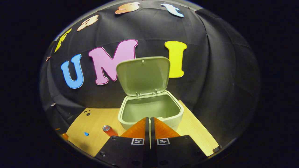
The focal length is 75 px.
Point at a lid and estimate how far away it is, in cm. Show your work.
Location: (143, 75)
Opposite edges: (118, 79), (169, 73)
Span in the image = √((169 - 118)² + (79 - 73)²) = 51 px
Actual span ≈ 20.2 cm
Distance from the camera = focal length × actual span / span in the image = 75 × 20.2 / 51 = 29.7 cm
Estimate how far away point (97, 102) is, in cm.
57.8
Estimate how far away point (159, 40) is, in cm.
39.3
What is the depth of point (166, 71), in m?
0.280
